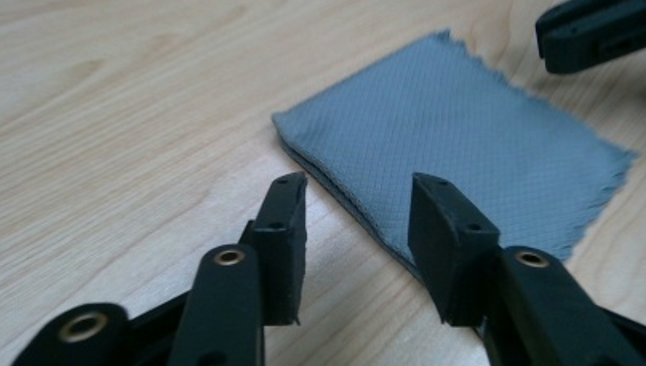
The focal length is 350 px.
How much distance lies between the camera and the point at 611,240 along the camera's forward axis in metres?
0.14

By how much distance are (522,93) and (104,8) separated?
23.2 cm

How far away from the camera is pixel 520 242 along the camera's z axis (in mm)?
135

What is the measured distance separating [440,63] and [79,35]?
188 millimetres

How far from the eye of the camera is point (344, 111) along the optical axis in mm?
160

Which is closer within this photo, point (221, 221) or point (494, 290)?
point (494, 290)

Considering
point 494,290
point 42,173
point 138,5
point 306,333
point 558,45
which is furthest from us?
point 138,5

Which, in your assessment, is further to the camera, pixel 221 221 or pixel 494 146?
pixel 494 146

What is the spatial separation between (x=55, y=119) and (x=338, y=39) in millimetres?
142

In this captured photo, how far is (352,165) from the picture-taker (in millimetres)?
145

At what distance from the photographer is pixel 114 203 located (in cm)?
12.7

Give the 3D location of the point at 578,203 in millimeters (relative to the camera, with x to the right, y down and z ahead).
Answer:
(111, 9, 149)

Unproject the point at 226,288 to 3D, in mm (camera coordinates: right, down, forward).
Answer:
(-17, 19, 61)

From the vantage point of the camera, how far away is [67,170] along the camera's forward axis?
0.435 feet

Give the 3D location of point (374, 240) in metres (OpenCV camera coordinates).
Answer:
(0.019, 0.022, 0.130)

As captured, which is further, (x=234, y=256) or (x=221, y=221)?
(x=221, y=221)

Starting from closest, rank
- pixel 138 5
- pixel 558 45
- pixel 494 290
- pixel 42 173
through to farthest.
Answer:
pixel 494 290 < pixel 42 173 < pixel 558 45 < pixel 138 5

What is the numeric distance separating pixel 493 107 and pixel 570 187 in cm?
5.2

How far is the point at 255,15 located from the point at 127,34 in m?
0.07

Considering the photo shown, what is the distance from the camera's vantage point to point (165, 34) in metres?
0.18

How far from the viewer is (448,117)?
16.9 cm

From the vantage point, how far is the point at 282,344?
0.351 feet

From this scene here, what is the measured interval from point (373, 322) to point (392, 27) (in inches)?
6.69
